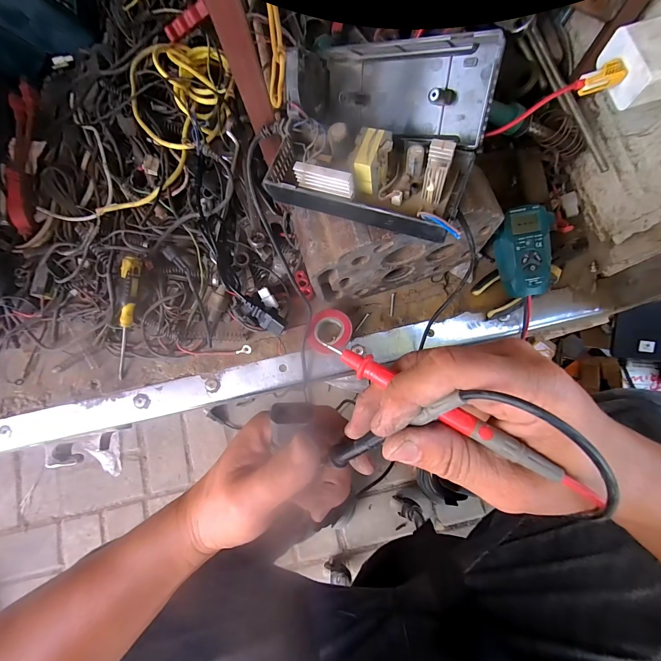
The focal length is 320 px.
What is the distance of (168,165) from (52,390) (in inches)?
13.86

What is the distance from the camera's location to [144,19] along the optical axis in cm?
48.4

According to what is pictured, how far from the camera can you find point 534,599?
26.9 cm

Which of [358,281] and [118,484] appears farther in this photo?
[118,484]

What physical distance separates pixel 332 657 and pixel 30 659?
0.229 meters

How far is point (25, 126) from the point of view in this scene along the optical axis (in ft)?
1.597

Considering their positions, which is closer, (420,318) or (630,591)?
(630,591)

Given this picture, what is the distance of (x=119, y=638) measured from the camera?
197 mm

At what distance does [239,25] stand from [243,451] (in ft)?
0.953

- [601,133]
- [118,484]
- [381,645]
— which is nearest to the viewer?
[381,645]

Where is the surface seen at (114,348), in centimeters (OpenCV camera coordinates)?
(-30.1, 2.6, 44.7)

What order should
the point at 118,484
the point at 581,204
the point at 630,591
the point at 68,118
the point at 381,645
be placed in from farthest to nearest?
the point at 118,484, the point at 68,118, the point at 581,204, the point at 381,645, the point at 630,591

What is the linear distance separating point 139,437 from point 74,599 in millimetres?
633

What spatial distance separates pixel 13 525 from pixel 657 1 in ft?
4.334

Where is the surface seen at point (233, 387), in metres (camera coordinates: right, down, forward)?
(-0.133, 0.078, 0.437)

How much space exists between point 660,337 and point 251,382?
599 mm

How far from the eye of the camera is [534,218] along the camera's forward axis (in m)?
0.378

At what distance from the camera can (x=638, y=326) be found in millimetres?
487

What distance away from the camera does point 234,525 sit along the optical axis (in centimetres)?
17.4

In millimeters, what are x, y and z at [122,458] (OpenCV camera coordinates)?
(-475, 291, 730)

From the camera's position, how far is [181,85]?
1.391 feet

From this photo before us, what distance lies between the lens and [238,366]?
43.7 centimetres

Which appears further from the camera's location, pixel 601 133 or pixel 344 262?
pixel 601 133
